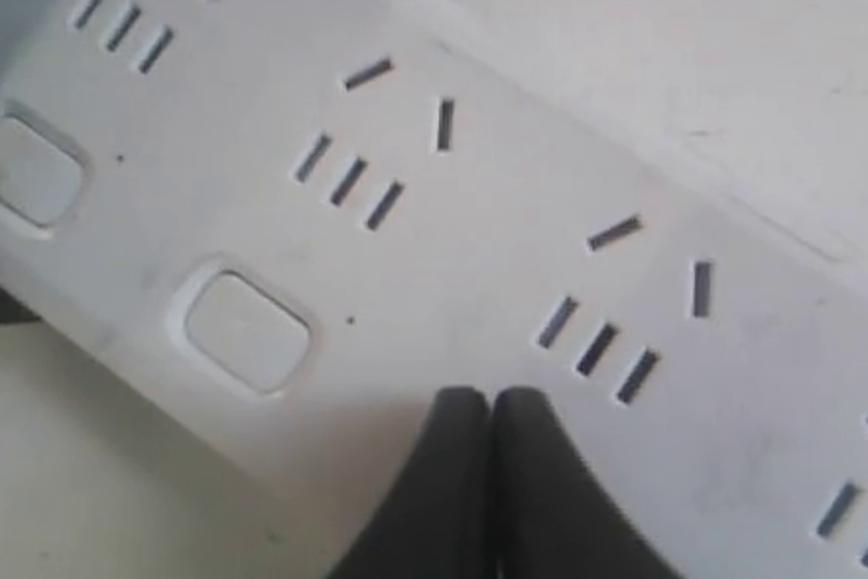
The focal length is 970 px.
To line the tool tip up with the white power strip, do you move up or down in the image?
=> Up
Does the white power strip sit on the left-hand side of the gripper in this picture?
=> Yes
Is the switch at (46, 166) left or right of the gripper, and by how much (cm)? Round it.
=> Left: 6 cm
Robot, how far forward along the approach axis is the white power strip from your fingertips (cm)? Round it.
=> 4 cm
